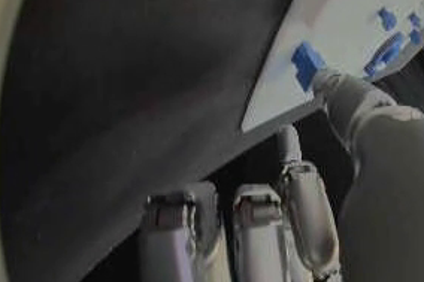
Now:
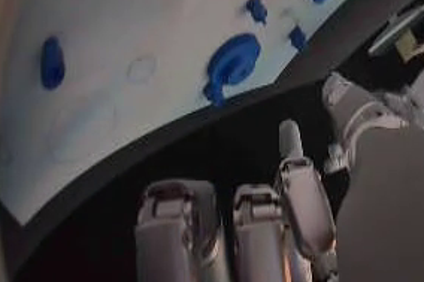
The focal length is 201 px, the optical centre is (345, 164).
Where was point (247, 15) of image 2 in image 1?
[405, 22]
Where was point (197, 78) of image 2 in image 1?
[368, 58]
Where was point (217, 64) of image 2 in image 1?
[385, 50]
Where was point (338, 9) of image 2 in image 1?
out of view
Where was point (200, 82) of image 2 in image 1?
[366, 61]
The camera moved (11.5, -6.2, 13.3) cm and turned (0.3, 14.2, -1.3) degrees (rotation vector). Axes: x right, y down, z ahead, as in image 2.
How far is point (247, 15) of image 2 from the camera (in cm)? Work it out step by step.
In image 1: (405, 22)
Lens distortion: too large to triangulate
Depth ≈ 15.1 cm
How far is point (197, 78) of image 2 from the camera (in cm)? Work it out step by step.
In image 1: (368, 58)
Lens distortion: too large to triangulate
Depth ≈ 16.5 cm
